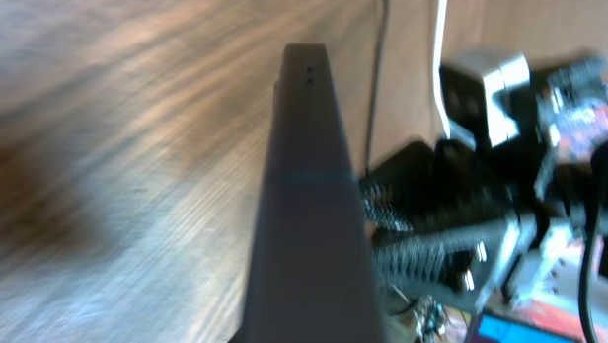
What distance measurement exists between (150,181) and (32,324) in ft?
0.24

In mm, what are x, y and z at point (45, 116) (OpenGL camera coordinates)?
(-93, 20, -116)

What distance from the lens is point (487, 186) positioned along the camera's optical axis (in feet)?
0.57

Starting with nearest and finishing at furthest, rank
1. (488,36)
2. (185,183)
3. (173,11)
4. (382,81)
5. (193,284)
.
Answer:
(173,11), (185,183), (193,284), (382,81), (488,36)

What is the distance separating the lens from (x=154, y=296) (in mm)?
81

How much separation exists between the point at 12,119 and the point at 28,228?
0.134ft

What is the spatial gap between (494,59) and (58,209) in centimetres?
20.5

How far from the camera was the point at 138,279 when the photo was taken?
164 mm

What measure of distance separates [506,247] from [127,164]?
0.593 ft

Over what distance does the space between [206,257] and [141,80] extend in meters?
0.11

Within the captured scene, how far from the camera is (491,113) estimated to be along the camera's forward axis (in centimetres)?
15.6

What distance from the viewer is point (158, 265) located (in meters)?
0.17

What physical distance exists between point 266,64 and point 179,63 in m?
0.06

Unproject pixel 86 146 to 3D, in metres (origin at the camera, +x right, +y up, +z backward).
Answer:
(-0.087, 0.010, -0.129)

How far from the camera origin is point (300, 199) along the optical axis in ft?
0.18

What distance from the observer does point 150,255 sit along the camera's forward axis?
0.17m

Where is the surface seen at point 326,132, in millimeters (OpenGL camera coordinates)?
(5, 8, -69)

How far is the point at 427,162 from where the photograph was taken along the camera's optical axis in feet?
0.69

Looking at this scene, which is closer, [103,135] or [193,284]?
[103,135]

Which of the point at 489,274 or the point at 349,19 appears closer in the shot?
the point at 489,274

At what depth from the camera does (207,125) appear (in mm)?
175

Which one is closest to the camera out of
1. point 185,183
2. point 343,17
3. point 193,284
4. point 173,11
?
point 173,11

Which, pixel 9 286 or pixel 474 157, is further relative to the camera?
pixel 474 157
